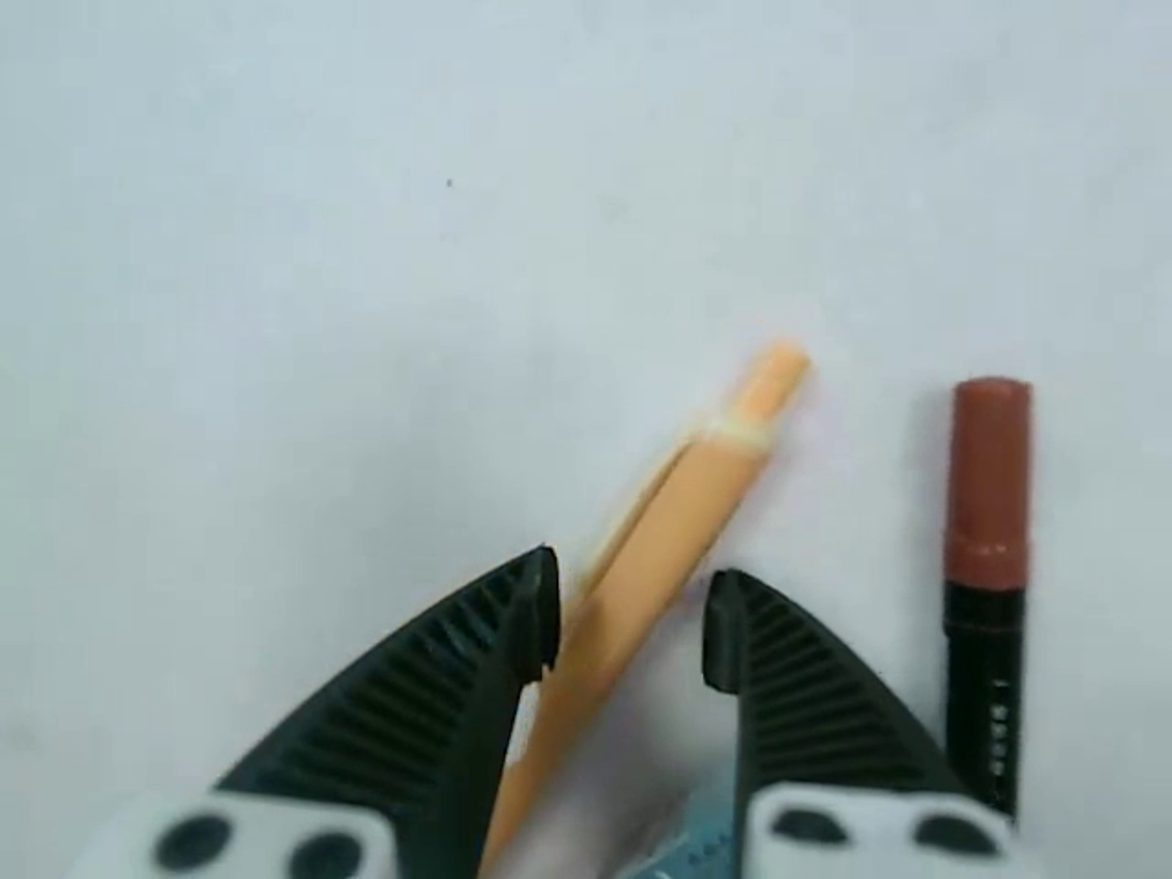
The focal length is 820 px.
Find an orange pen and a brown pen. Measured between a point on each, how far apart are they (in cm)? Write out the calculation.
Orange pen: pixel (687, 497), depth ≈ 14.0 cm
Brown pen: pixel (989, 531), depth ≈ 12.6 cm
Gap in the image plane ≈ 4.5 cm
Depth gap = 14.0 - 12.6 = 1.4 cm
Straight-line distance = sqrt(gap in the image plane^2 + depth gap^2) = sqrt(4.5^2 + 1.4^2) = 4.7 cm
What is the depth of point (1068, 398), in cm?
13.1
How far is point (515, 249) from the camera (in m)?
0.148
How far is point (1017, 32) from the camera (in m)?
0.126
